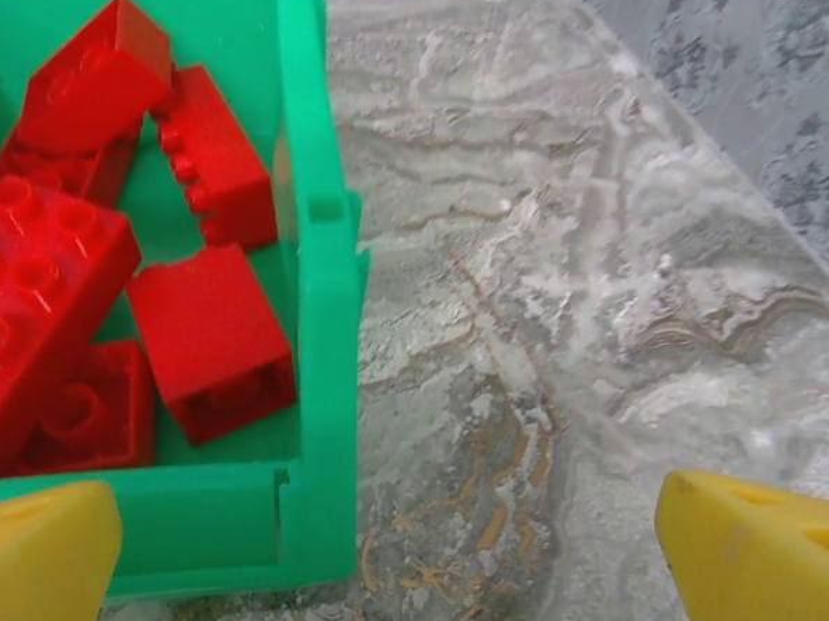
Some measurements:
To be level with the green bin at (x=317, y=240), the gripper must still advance 1.0 in.
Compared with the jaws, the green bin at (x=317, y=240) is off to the left.
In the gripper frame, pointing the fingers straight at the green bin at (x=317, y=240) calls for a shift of 0.5 in to the left and 1.5 in up.
